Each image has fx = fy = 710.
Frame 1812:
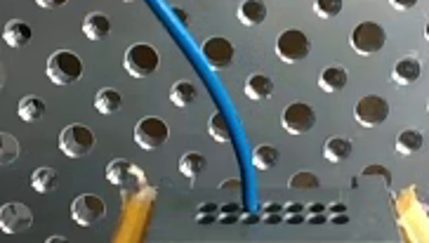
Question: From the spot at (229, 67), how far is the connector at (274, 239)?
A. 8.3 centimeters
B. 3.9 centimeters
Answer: A.

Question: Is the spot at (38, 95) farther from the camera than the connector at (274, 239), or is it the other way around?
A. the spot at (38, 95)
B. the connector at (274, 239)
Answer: A.

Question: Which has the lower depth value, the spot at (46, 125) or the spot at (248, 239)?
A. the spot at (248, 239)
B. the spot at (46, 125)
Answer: A.

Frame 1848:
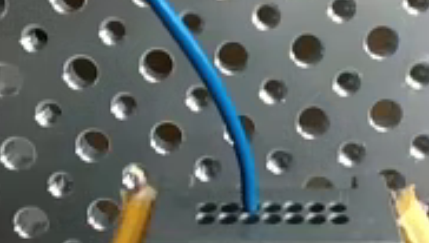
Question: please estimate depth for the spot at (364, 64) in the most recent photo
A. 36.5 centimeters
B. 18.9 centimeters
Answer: B.

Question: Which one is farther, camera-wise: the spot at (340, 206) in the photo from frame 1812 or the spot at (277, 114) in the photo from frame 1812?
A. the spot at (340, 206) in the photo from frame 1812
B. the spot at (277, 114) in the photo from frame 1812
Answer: B.

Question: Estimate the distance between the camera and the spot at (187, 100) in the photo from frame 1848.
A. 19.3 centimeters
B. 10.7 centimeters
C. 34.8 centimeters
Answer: A.

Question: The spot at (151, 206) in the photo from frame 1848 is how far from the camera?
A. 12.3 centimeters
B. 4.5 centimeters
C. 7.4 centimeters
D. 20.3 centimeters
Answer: A.

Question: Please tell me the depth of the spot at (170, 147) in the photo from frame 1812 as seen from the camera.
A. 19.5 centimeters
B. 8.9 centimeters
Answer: A.

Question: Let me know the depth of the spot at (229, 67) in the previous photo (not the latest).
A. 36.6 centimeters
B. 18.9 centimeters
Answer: B.

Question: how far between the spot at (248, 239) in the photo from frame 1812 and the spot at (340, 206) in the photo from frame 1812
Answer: 1.8 centimeters

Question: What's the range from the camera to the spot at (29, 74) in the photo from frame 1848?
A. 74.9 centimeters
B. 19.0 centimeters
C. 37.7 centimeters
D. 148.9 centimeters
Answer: B.

